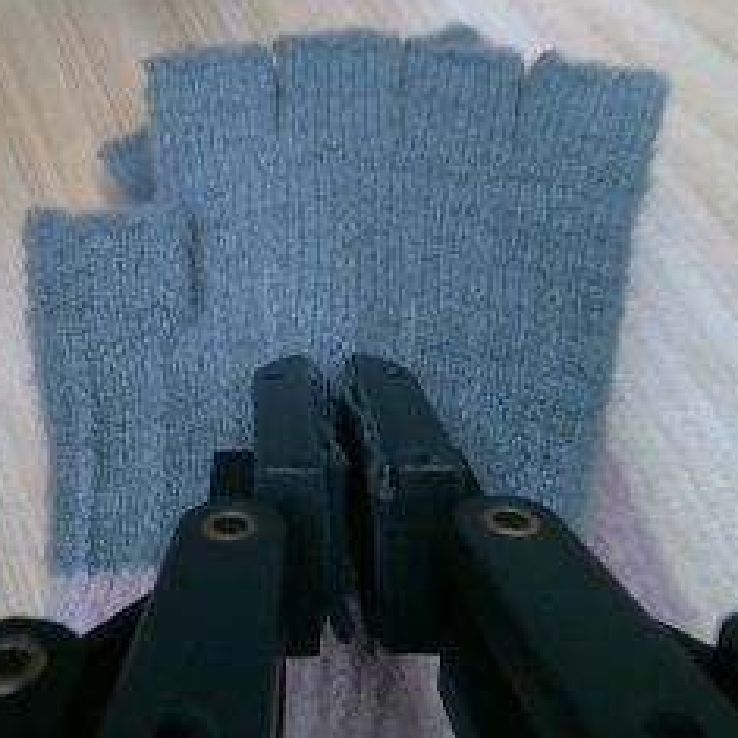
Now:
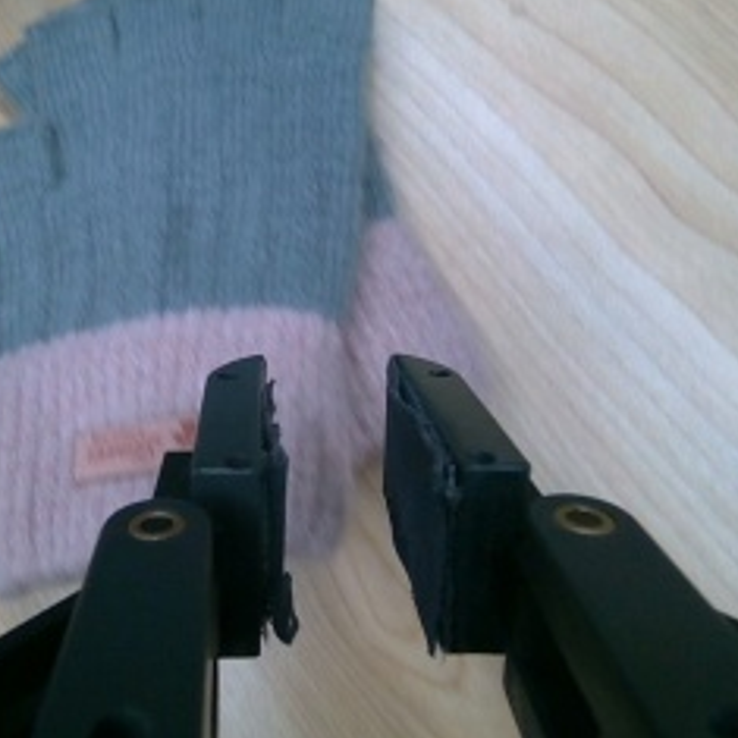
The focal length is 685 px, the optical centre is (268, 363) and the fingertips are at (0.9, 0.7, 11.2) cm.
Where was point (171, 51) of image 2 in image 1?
[357, 140]
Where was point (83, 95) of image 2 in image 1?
[225, 182]
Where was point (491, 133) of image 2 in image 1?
[719, 335]
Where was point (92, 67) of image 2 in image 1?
[240, 139]
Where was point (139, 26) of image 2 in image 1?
[314, 90]
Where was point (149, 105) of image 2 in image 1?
[322, 220]
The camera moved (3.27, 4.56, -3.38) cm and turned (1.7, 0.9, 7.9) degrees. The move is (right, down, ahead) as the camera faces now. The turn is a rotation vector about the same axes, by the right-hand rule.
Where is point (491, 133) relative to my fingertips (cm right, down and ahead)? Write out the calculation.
Match in image 1: (719, 335)
Lens distortion: small
With the camera's turn undone = (719, 335) rotated by (-1.7, -0.9, -7.9) degrees = (696, 295)
Disparity in x = 696 − 491 = 205 px
Pixels from centre = 696 − 268 = 428 px
Depth = (focal length × move right − pixels from centre × move ahead) / disparity = (685 × 3.27 − 428 × (-3.38)) / 205 = (2239.95 − (-1446.64)) / 205 = 3686.59 / 205 = 18.0 cm
Right of the camera = (x − centre x) × depth / focal length = (491 − 268) × 18.0 / 685 = 5.9 cm
Down from the camera = (y − centre y) × depth / focal length = (133 − 363) × 18.0 / 685 = -6.0 cm
Offset = (right, down, depth) − fingertips = (5.9, -6.0, 18.0) − (0.9, 0.7, 11.2) = (5.0, -6.7, 6.8) cm
Between the fingers? no
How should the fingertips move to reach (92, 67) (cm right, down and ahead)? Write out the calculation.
Match in image 1: (240, 139)
Lens distortion: small
With the camera's turn undone = (240, 139) rotated by (-1.7, -0.9, -7.9) degrees = (201, 168)
Disparity in x = 201 − 92 = 109 px
Pixels from centre = 201 − 268 = -67 px
Depth = (focal length × move right − pixels from centre × move ahead) / disparity = (685 × 3.27 − (-67) × (-3.38)) / 109 = (2239.95 − 226.46) / 109 = 2013.49 / 109 = 18.5 cm
Right of the camera = (x − centre x) × depth / focal length = (92 − 268) × 18.5 / 685 = -4.8 cm
Down from the camera = (y − centre y) × depth / focal length = (67 − 363) × 18.5 / 685 = -8.0 cm
Offset = (right, down, depth) − fingertips = (-4.8, -8.0, 18.5) − (0.9, 0.7, 11.2) = (-5.7, -8.7, 7.3) cm
Between the fingers? no
